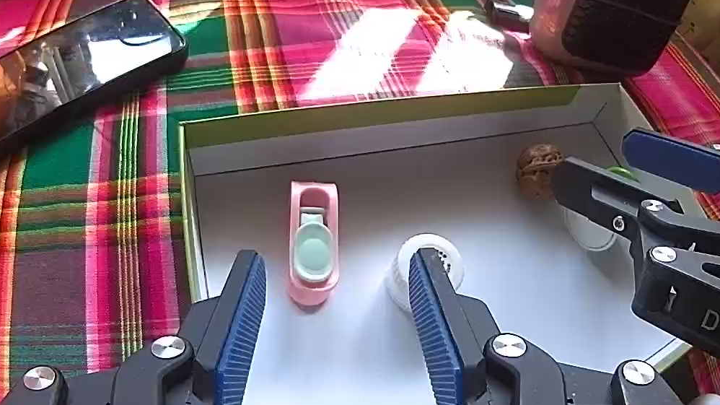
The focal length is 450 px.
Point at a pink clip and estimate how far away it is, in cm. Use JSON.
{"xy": [313, 232], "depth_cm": 15.7}
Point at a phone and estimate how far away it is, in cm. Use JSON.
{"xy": [120, 46], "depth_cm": 22.3}
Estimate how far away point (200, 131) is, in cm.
16.9
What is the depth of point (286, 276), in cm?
16.8
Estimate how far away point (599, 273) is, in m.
0.185
